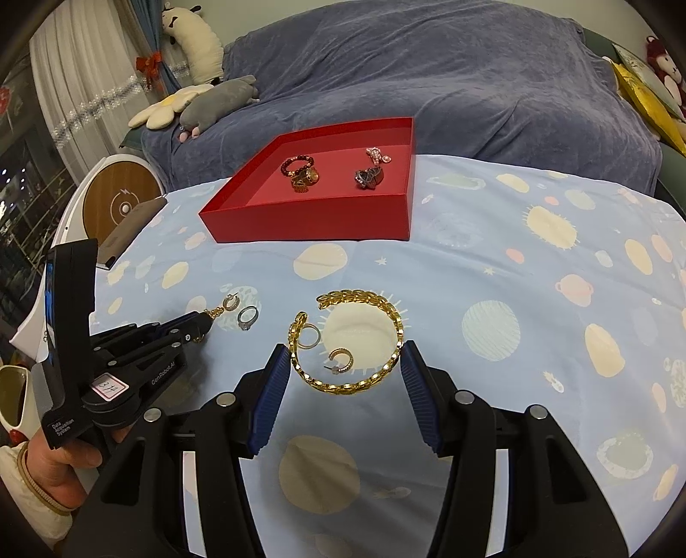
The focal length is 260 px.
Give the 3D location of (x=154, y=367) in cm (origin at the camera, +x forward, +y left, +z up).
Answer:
(12.2, 11.4, -5.3)

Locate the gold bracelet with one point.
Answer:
(388, 368)

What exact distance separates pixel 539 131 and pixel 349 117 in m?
0.580

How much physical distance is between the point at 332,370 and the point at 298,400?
0.032 meters

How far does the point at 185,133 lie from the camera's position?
3.119 ft

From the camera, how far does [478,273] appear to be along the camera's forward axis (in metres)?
0.196

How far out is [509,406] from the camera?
0.416 feet

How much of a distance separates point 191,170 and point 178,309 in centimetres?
99.9

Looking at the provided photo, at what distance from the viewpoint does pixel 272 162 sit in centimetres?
40.9

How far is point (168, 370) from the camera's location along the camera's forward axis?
0.133 metres

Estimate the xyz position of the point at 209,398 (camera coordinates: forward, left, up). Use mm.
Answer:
(173, 105, -94)

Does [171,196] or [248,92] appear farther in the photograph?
[248,92]

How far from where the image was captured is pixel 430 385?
8.5cm

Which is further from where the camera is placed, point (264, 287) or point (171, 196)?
point (171, 196)

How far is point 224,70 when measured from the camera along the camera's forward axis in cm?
113.4

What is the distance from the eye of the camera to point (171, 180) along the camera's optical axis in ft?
3.313

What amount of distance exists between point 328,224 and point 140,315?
25.8 cm

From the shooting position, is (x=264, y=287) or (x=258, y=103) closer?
(x=264, y=287)
